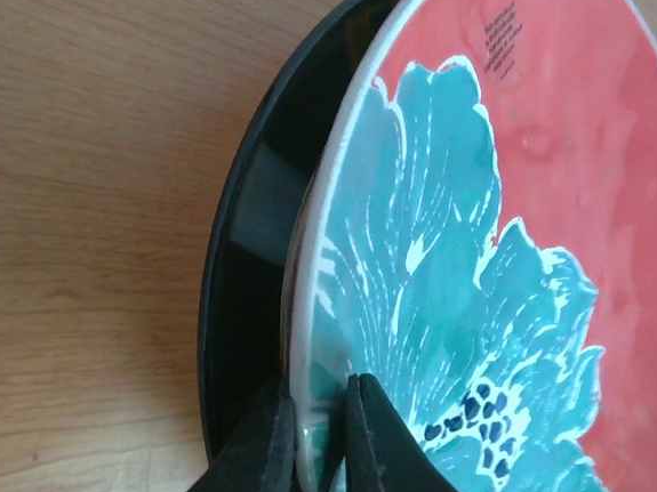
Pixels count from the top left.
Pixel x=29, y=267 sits 4 inches from the camera.
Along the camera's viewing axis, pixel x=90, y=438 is 5 inches out.
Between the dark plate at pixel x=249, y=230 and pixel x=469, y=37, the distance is 3 inches.
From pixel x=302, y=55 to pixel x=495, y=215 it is 3 inches.
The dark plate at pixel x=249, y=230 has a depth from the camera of 4 inches.
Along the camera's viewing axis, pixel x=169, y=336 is 5 inches out.
